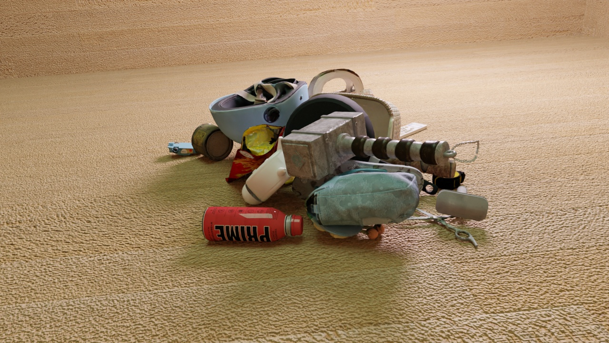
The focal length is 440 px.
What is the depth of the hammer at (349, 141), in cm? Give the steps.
Edges: (284, 157), (456, 152)
True span across the view ≈ 29.9 cm
Span in pixels = √((456 − 284)² + (157 − 152)²) = 172 px
Depth = focal length × true span / span in pixels = 440 × 29.9 / 172 = 76.5 cm
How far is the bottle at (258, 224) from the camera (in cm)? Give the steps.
Edges: (202, 224), (303, 224)
True span across the view ≈ 18.2 cm
Span in pixels = 303 − 202 = 101 px
Depth = focal length × true span / span in pixels = 440 × 18.2 / 101 = 79.3 cm
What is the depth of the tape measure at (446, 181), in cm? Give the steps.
Edges: (432, 181), (465, 176)
True span across the view ≈ 7.3 cm
Span in pixels = √((465 − 432)² + (181 − 176)²) = 33 px
Depth = focal length × true span / span in pixels = 440 × 7.3 / 33 = 97.3 cm
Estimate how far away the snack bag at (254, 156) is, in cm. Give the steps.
Edges: (226, 181), (284, 127)
True span across the view ≈ 17.8 cm
Span in pixels = √((284 − 226)² + (181 − 127)²) = 79 px
Depth = focal length × true span / span in pixels = 440 × 17.8 / 79 = 99.1 cm
